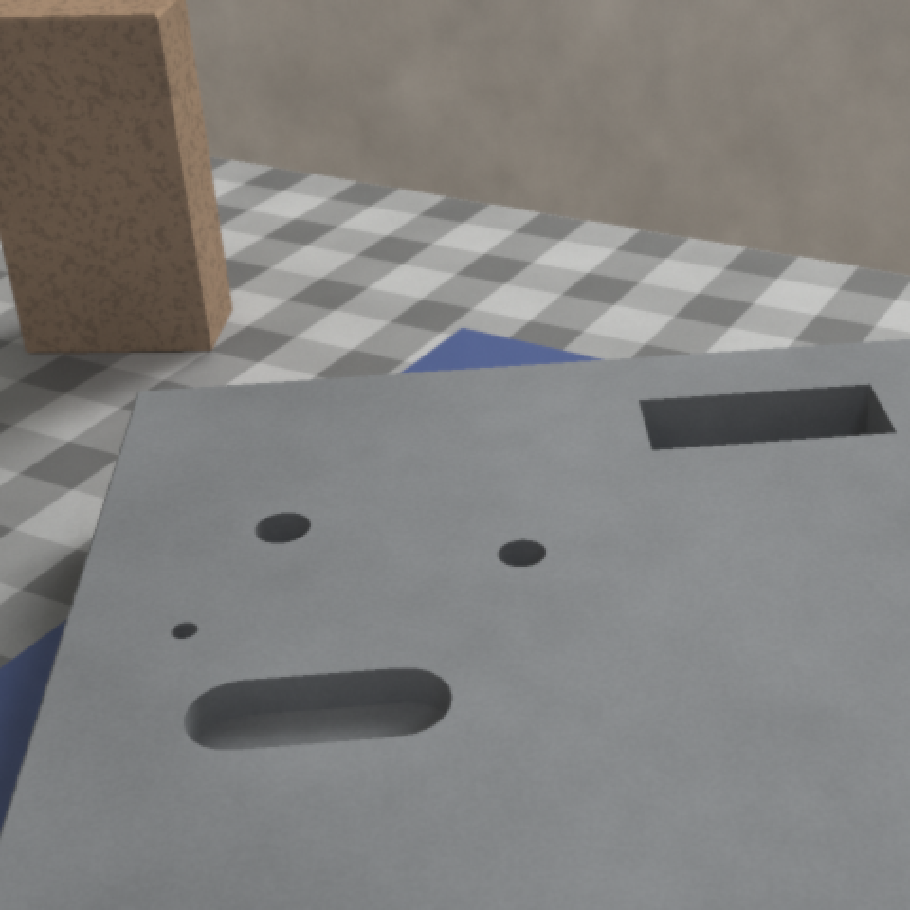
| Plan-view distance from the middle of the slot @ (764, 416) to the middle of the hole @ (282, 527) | 90 millimeters |
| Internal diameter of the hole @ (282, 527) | 9 millimeters |
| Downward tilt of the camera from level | 30° |
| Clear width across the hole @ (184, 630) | 4 millimeters |
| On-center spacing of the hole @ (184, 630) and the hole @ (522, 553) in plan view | 54 millimeters |
